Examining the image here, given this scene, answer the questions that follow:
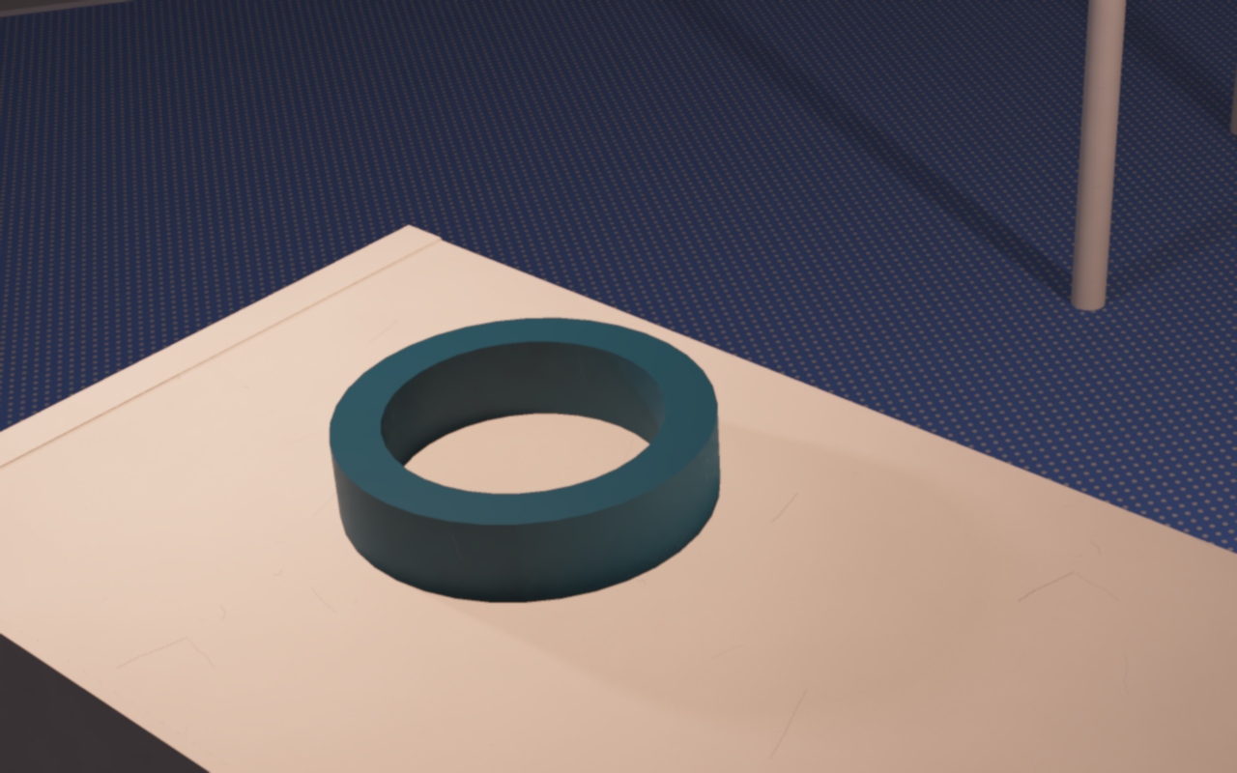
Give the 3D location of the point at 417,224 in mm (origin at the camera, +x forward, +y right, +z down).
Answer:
(2014, -185, -149)

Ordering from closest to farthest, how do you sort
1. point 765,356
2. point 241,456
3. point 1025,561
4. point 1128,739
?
point 1128,739 < point 1025,561 < point 241,456 < point 765,356

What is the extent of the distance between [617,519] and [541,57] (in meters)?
1.839

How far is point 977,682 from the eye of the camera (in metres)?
0.512

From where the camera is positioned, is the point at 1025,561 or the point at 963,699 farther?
the point at 1025,561

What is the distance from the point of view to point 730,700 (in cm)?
51.2

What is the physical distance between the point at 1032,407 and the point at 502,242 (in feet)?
1.752

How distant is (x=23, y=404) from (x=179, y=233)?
12.02 inches

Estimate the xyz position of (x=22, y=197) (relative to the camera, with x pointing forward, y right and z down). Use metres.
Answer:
(2.111, -0.576, -0.183)

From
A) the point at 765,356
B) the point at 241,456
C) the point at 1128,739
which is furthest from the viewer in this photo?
the point at 765,356

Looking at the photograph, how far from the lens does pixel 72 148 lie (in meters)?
2.204

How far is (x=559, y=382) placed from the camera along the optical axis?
619mm

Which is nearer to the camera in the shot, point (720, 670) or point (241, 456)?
point (720, 670)

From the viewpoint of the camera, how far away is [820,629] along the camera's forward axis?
533 mm

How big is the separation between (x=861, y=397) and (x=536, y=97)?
676mm

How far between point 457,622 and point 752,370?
140mm

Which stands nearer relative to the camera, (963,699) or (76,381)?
(963,699)

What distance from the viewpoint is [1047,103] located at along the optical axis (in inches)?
85.29

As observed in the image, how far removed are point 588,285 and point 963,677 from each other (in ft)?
4.576

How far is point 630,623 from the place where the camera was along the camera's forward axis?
1.768 ft

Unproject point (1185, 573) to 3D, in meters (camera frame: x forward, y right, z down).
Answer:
(0.544, 0.141, 0.047)

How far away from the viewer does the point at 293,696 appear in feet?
1.712

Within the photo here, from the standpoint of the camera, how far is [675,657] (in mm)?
527
